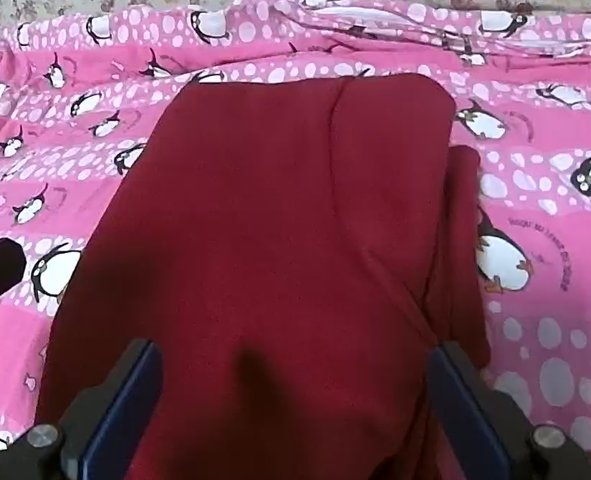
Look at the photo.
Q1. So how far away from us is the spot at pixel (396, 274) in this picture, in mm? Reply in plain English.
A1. The camera is separated from the spot at pixel (396, 274) by 152 mm.

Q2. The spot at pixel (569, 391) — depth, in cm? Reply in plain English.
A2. The spot at pixel (569, 391) appears at a camera distance of 15.7 cm.

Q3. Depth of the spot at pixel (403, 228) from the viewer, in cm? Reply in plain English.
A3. The estimated depth of the spot at pixel (403, 228) from the camera is 16.1 cm.

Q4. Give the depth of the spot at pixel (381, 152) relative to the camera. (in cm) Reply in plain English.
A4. Looking through the camera, the spot at pixel (381, 152) is about 18.9 cm away.

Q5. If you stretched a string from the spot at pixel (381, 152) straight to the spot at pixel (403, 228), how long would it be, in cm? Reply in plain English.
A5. distance from the spot at pixel (381, 152) to the spot at pixel (403, 228) is roughly 4.5 cm

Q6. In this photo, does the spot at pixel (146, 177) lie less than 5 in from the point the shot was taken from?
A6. no

